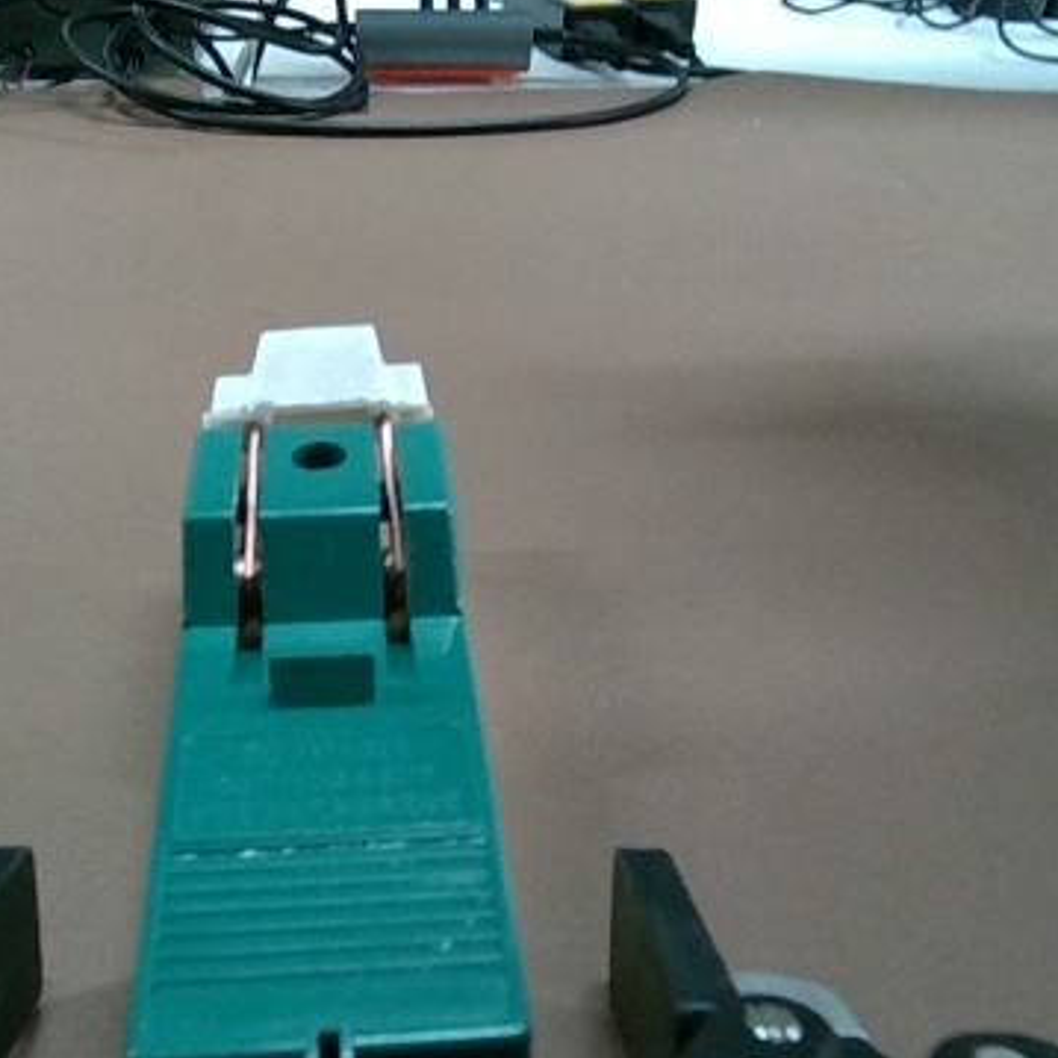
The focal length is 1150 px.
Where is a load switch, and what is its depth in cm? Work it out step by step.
Pixel: (328, 820)
Opposite edges: (166, 763), (487, 763)
Apparent span = 487 - 166 = 321 px
Actual span ≈ 4.2 cm
Distance = focal length × actual span / apparent span = 1150 × 4.2 / 321 = 15.0 cm
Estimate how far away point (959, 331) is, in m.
0.335
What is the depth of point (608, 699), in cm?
20.5
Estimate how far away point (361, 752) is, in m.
0.153
